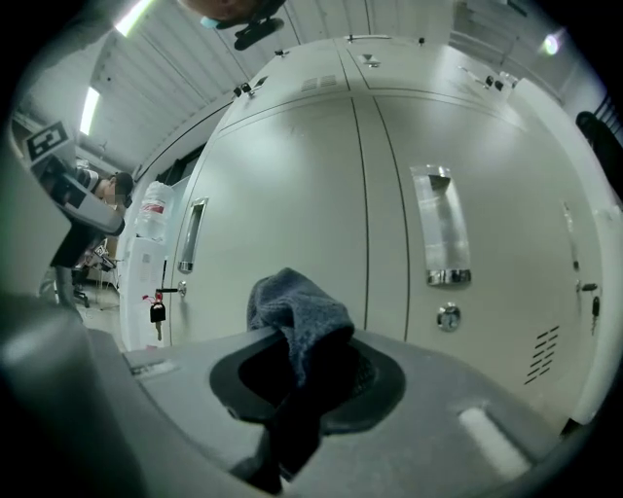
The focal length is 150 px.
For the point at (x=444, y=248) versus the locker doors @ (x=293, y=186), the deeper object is the locker doors @ (x=293, y=186).
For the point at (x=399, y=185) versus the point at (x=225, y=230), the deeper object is the point at (x=225, y=230).
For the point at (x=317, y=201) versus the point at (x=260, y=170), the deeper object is the point at (x=260, y=170).
